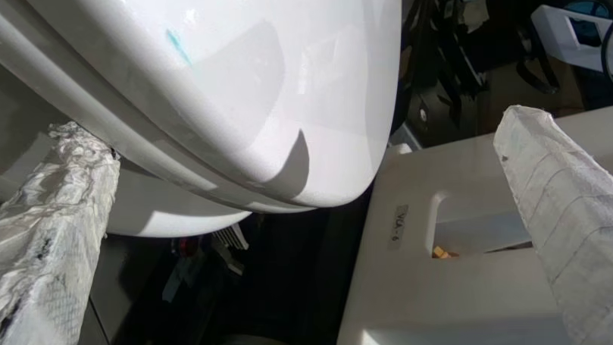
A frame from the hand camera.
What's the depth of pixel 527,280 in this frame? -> approximately 30.5 cm
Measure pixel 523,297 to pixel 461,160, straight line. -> approximately 14.2 cm
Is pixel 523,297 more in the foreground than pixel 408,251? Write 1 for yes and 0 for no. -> 1
